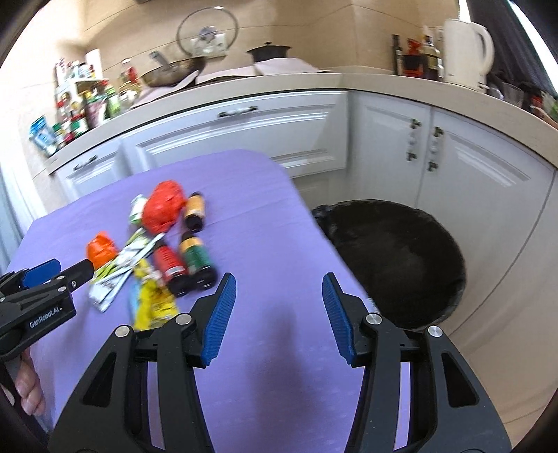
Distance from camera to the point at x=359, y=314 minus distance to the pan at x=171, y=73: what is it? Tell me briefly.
Depth difference is -0.520 m.

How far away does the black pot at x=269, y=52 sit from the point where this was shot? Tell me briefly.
It's 0.703 m away.

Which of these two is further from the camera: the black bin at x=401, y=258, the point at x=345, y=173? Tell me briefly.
Probably the point at x=345, y=173.

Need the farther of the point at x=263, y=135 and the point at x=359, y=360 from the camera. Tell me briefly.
It would be the point at x=263, y=135.

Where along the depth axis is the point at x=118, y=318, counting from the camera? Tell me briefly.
The point at x=118, y=318 sits about 0.141 m away.

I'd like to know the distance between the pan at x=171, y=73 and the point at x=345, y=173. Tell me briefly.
About 0.830 m apart.

